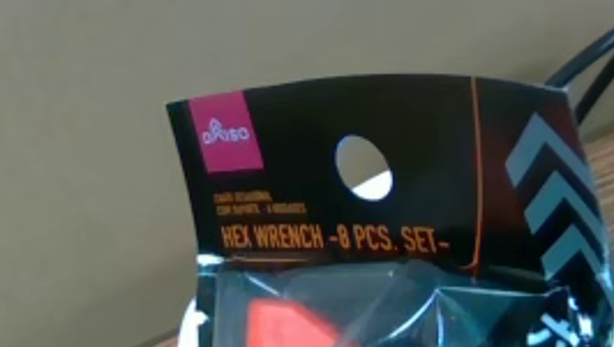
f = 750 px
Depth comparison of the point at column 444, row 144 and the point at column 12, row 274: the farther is the point at column 12, row 274.
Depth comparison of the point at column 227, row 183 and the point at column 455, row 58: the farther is the point at column 455, row 58.
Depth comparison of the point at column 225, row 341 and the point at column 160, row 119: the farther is the point at column 160, row 119.
